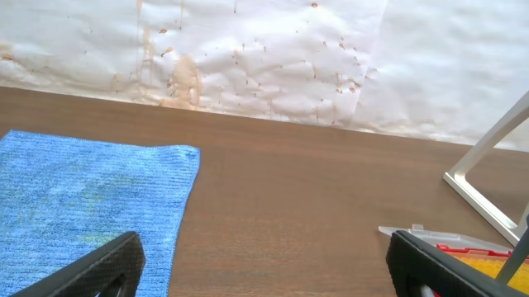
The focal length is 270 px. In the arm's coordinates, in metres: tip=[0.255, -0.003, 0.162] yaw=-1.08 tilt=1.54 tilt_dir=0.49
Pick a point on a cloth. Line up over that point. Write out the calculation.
Cloth: at (83, 198)
Where the gripper would land: below the picture
Offset right in the picture: about -0.200 m
Offset up in the picture: about 0.171 m
Picture right, in the arm's axes = (cos(yaw), sin(yaw)) = (cos(-1.08), sin(-1.08)) = (0.471, -0.882)
Picture up, in the arm's axes = (-sin(yaw), cos(yaw)) = (0.882, 0.471)
Move = offset right * picture right + offset up * picture up = -0.200 * (0.471, -0.882) + 0.171 * (0.882, 0.471) = (0.057, 0.257) m
Goal = tip + move = (0.255, -0.003) + (0.057, 0.257) = (0.312, 0.254) m
Distance to move = sqrt(0.057^2 + 0.257^2) = 0.263 m
Already lined up (within 0.02 m)? 0.263 >= 0.02, so no
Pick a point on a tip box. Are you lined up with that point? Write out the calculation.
Tip box: at (474, 252)
Where the gripper would land: below the picture
Offset right in the picture: about 0.284 m
Offset up in the picture: about 0.178 m
Picture right, in the arm's axes = (cos(yaw), sin(yaw)) = (cos(-1.08), sin(-1.08)) = (0.471, -0.882)
Picture up, in the arm's axes = (-sin(yaw), cos(yaw)) = (0.882, 0.471)
Move = offset right * picture right + offset up * picture up = 0.284 * (0.471, -0.882) + 0.178 * (0.882, 0.471) = (0.291, -0.167) m
Goal = tip + move = (0.255, -0.003) + (0.291, -0.167) = (0.546, -0.170) m
Distance to move = sqrt(0.291^2 + (-0.167)^2) = 0.336 m
Lined up (within 0.02 m)? 0.336 >= 0.02, so no
